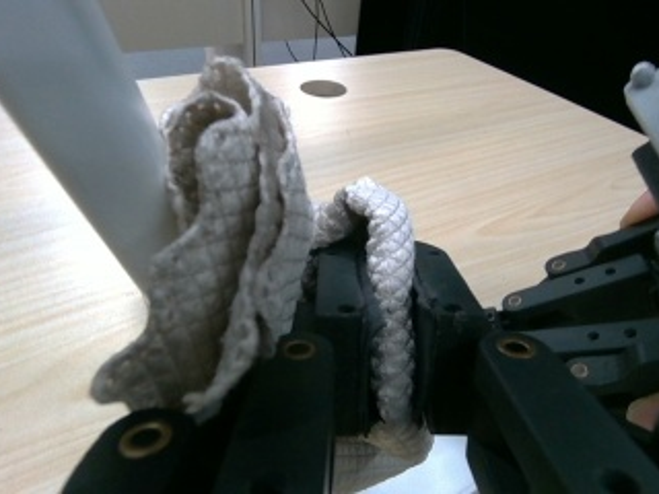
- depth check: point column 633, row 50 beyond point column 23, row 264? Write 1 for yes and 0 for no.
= 1
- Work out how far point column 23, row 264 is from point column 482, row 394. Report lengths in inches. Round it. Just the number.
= 10
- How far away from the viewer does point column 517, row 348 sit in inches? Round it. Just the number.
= 3
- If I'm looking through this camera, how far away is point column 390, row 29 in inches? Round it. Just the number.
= 58
